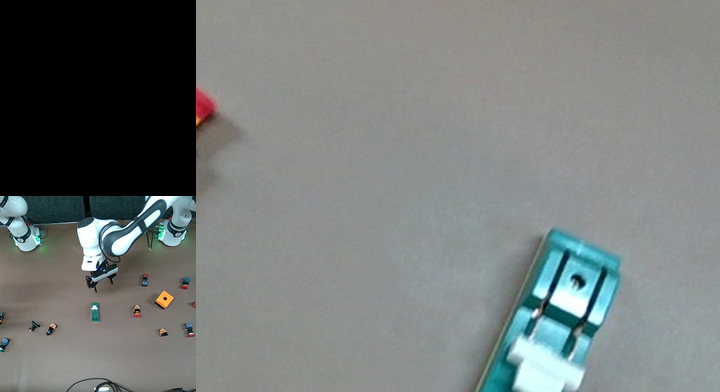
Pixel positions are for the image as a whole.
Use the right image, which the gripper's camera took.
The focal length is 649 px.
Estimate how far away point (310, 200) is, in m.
0.396
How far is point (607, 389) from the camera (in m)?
0.367
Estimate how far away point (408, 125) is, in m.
0.411
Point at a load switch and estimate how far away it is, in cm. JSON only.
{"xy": [547, 341], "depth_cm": 34.2}
